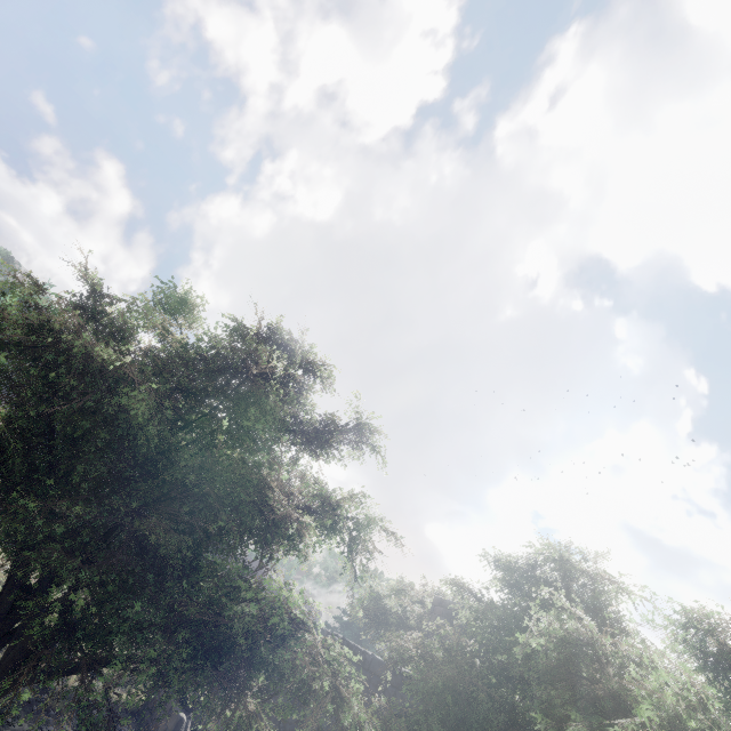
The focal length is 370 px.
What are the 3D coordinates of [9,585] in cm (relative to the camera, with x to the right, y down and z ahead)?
(-545, 337, 560)

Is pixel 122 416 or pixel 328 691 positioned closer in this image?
pixel 328 691

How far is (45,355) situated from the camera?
166 inches

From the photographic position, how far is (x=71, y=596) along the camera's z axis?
3.51 metres

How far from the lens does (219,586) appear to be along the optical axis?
174 inches

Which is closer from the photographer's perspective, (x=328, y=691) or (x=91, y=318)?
(x=328, y=691)

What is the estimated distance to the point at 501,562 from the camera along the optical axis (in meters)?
7.97

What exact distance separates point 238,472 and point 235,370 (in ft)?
6.84

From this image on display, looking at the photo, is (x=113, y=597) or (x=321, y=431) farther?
(x=321, y=431)

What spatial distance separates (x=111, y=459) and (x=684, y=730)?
615 cm

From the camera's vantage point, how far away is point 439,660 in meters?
6.65

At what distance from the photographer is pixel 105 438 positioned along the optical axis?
498 centimetres

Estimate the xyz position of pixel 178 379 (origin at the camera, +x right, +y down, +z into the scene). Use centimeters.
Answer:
(-374, 29, 732)

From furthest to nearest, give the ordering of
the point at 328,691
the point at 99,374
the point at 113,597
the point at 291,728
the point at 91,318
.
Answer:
the point at 291,728
the point at 91,318
the point at 99,374
the point at 113,597
the point at 328,691

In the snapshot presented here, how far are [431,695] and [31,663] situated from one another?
5423 millimetres

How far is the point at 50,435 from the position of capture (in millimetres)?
5234

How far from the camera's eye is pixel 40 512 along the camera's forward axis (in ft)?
14.7

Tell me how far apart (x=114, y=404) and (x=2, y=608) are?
13.3 feet

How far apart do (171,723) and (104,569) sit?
9.73 meters

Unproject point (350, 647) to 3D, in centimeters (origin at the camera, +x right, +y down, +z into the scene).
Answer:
(-44, 797, 1034)

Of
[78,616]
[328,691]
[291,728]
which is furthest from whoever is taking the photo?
[291,728]

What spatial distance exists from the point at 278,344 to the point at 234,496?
3.30m

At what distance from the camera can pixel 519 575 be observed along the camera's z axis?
7871 millimetres
